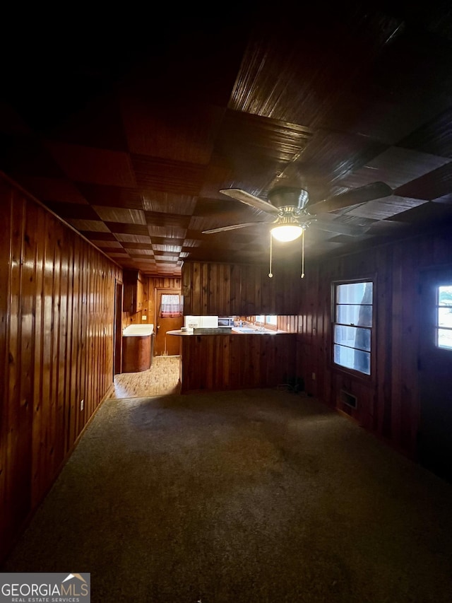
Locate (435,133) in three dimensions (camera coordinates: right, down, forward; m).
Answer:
(0.95, -0.76, 1.12)

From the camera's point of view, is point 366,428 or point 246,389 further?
point 246,389

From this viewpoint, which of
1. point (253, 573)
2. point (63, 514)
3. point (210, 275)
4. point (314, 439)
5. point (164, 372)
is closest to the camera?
point (253, 573)

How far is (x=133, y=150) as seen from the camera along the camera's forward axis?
1.28 m

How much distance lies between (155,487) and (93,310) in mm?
2213

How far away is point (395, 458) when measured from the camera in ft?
8.46

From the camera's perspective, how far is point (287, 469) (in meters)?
2.35

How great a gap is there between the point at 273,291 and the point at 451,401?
301 centimetres

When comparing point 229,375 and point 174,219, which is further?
point 229,375

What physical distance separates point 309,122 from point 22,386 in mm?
2290

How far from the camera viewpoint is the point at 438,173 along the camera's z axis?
4.79 feet

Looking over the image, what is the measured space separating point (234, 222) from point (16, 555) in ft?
9.13

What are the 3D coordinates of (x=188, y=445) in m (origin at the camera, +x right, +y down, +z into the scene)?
(-0.41, 1.59, 2.73)

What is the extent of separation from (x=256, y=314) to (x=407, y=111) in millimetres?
3867

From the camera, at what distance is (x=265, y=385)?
470 cm

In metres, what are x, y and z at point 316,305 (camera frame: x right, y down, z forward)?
(1.57, 0.06, 4.28)

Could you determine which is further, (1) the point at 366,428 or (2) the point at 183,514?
(1) the point at 366,428

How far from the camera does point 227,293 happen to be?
15.1 feet

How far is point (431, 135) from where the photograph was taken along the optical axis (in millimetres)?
1137

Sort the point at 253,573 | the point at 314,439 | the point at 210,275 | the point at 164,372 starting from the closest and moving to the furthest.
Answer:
the point at 253,573
the point at 314,439
the point at 210,275
the point at 164,372

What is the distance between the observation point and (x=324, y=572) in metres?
1.44

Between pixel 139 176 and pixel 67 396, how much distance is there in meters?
2.23

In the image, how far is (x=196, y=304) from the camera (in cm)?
441
